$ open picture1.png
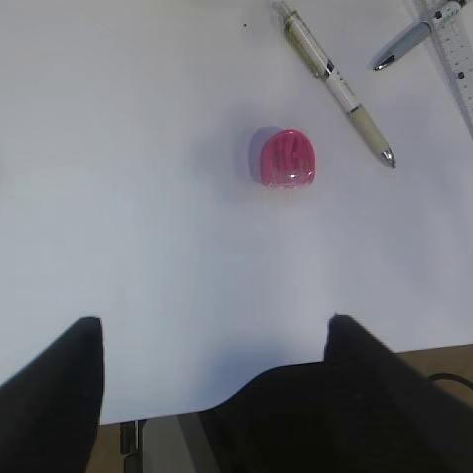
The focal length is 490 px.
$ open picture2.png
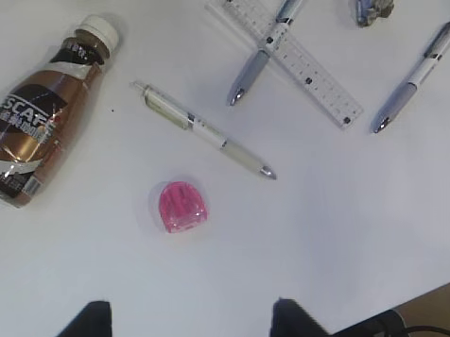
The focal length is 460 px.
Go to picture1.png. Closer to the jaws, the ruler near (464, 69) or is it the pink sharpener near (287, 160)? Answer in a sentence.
The pink sharpener is closer.
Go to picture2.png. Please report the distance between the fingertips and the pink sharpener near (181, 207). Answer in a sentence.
I'd put it at 26.8 centimetres.
